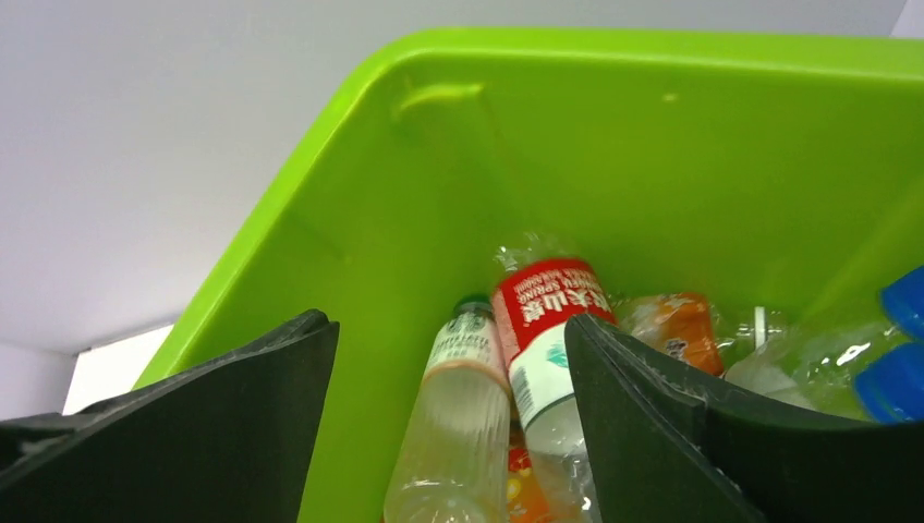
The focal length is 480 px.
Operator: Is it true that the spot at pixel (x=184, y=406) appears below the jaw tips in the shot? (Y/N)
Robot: Y.
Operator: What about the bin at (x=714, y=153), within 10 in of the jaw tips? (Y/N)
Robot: Y.
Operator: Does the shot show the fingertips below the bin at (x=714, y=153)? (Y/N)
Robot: Y.
